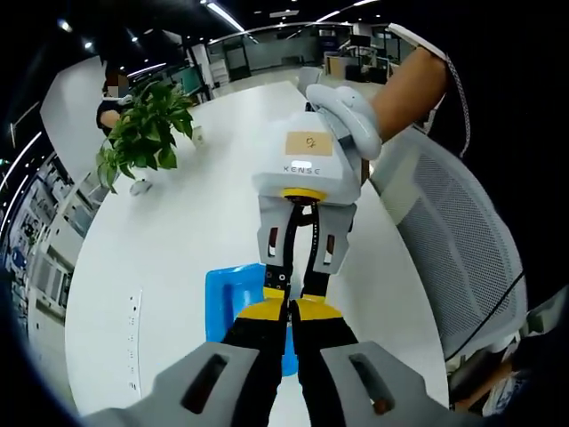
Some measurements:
I want the one farther from the camera, the surface at (226, 107) or the surface at (184, 211). The surface at (226, 107), it's more distant.
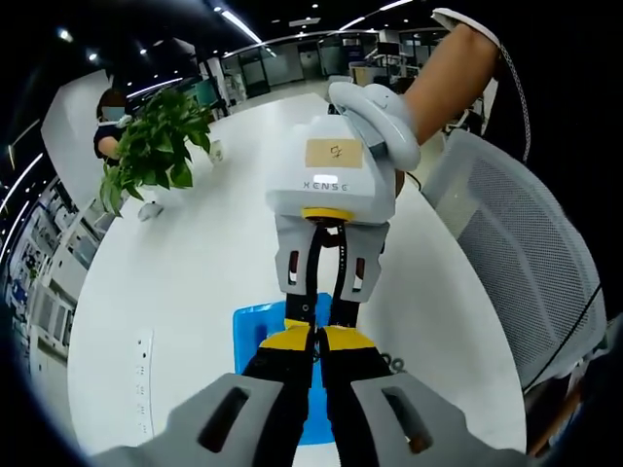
I want the one farther from the camera, the surface at (381, 237) or the surface at (376, 176). The surface at (381, 237), it's more distant.
